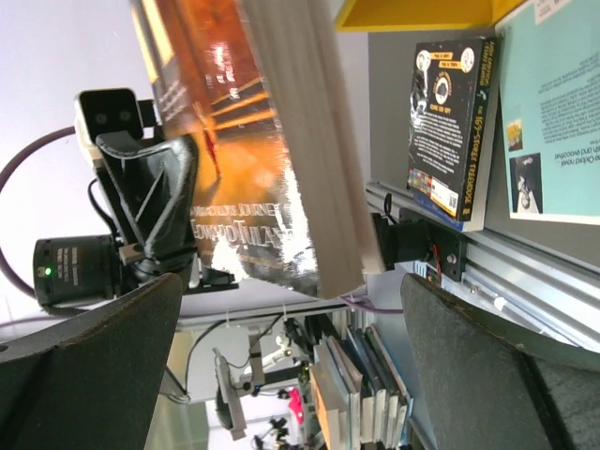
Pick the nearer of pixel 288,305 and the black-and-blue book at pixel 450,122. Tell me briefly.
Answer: Going with the black-and-blue book at pixel 450,122.
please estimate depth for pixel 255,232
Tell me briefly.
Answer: Maybe 6.1 in.
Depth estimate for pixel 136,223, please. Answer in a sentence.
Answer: I'd say 9.0 in.
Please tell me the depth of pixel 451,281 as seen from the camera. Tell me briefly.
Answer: Roughly 21.0 in from the viewpoint.
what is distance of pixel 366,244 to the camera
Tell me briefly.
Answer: About 5.2 in from the camera.
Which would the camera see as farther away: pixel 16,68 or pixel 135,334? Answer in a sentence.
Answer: Pixel 16,68 is the farther one.
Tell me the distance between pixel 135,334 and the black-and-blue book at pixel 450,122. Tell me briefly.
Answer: ~16.3 in
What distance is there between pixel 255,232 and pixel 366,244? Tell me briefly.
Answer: Looks like 1.9 in.
